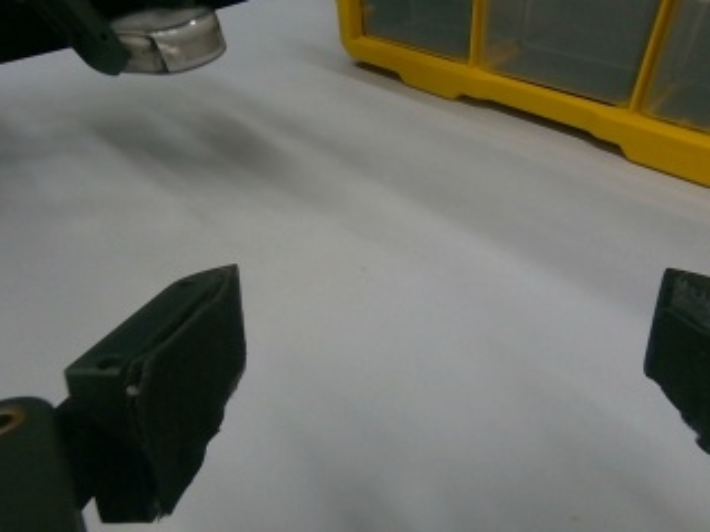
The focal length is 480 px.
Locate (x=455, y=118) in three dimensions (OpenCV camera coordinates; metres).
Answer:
(0.074, -0.108, 0.349)

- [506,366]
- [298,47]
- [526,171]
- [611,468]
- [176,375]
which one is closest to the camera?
[176,375]

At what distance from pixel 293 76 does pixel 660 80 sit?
0.946 ft

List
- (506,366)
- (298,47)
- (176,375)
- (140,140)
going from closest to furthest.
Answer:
(176,375), (506,366), (140,140), (298,47)

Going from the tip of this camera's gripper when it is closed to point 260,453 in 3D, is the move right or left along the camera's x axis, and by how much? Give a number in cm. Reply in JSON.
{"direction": "left", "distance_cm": 5.1}

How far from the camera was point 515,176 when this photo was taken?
0.939 feet

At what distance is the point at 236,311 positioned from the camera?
90 mm

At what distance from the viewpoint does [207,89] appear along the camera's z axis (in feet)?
1.373

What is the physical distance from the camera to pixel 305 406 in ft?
0.607

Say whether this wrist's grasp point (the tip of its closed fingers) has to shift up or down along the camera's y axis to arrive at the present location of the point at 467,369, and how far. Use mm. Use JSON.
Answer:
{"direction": "down", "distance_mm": 35}

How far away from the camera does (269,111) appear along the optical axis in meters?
0.379

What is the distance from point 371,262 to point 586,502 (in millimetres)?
138

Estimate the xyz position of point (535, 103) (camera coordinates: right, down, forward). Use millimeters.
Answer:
(125, -112, 322)

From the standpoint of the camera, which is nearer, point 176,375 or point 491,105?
point 176,375

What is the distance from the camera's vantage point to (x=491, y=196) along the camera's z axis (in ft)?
0.900

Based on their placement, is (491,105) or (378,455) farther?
(491,105)

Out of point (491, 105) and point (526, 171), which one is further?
point (491, 105)

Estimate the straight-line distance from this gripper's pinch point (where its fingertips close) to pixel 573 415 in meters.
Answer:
0.098

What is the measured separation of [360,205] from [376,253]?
0.044m

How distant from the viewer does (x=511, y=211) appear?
0.261 m

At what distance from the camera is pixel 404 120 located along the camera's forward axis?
0.351m

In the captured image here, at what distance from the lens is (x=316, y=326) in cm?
21.4

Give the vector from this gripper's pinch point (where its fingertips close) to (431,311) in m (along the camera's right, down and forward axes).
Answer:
(0.016, 0.014, 0.102)

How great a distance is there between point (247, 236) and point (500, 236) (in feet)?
0.443

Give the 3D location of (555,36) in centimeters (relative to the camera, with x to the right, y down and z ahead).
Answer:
(13.0, -14.9, 30.1)

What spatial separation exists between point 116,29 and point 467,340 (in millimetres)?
216

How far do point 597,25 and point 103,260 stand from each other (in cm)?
31.2
